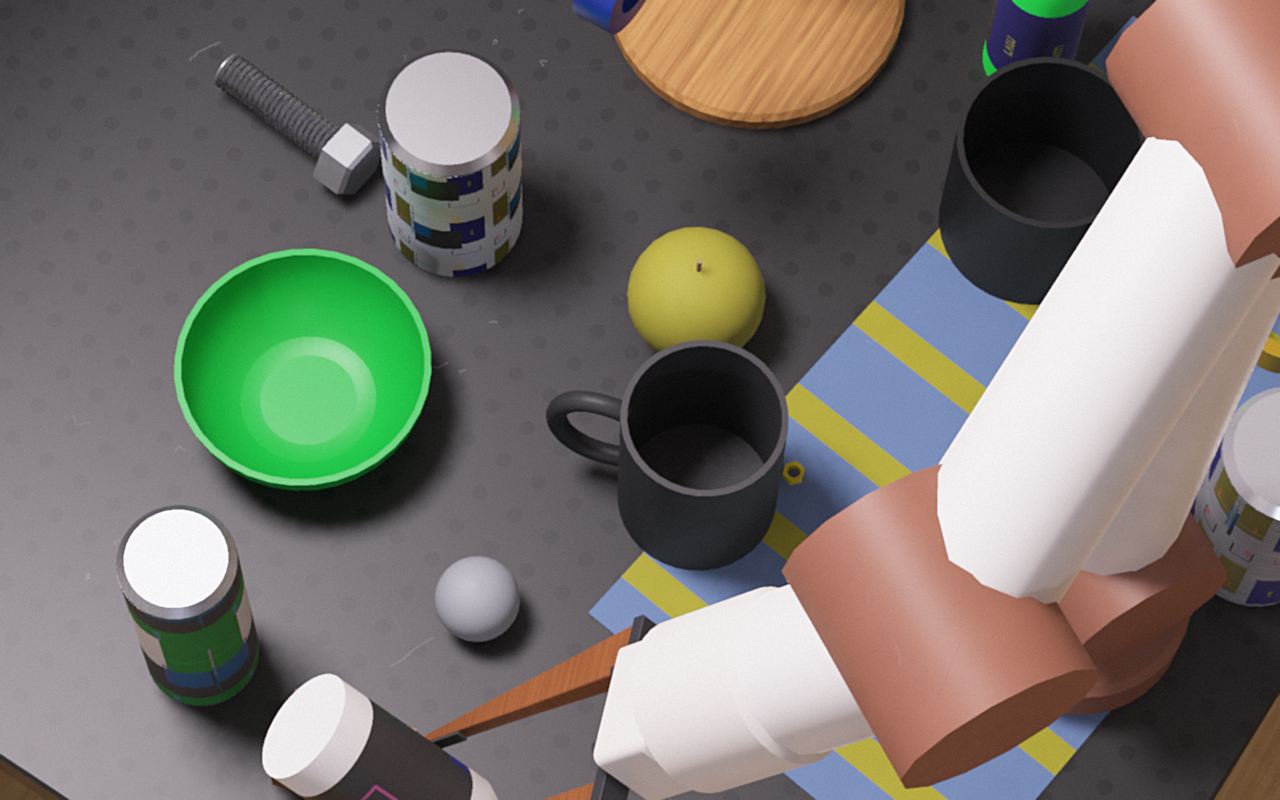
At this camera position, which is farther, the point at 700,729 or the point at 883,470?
the point at 883,470

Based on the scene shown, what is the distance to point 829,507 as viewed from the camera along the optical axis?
5.786 ft

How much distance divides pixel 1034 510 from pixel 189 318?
1.985 feet

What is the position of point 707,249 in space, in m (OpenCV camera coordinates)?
(0.032, -0.071, 1.749)

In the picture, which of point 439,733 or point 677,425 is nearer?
point 439,733

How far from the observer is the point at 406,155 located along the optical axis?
1697 mm

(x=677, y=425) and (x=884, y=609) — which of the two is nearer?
(x=884, y=609)

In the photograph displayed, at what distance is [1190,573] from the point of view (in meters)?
1.61

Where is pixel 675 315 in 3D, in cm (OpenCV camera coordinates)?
(1.7, -4.0, 174.2)

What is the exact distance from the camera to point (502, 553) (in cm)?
175.2

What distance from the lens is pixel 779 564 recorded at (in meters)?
1.75

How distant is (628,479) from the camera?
1.70 m

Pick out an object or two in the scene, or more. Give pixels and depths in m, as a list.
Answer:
- ball (477, 598): 1.702 m
- bowl (303, 369): 1.781 m

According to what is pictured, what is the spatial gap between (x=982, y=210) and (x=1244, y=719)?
0.882ft

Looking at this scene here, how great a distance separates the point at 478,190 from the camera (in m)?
1.72

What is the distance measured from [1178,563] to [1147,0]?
382 mm

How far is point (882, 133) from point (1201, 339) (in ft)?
1.99

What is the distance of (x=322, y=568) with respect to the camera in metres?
1.75
